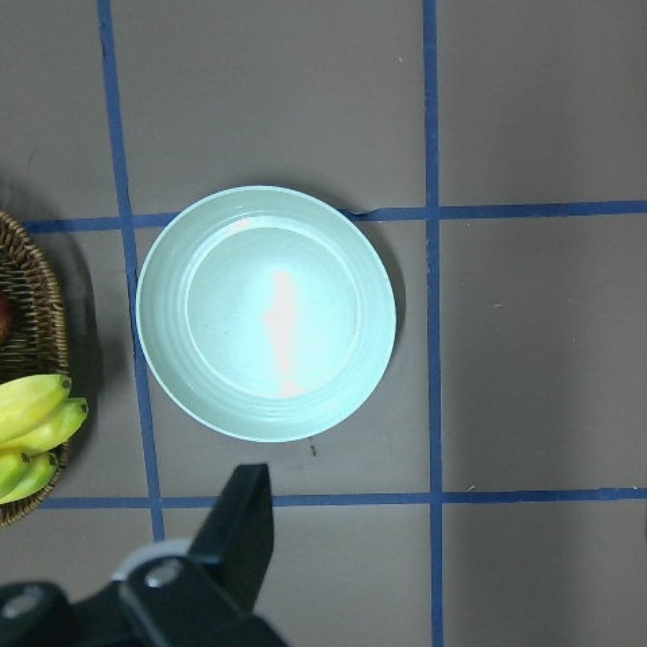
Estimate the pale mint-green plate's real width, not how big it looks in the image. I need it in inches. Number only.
7.7

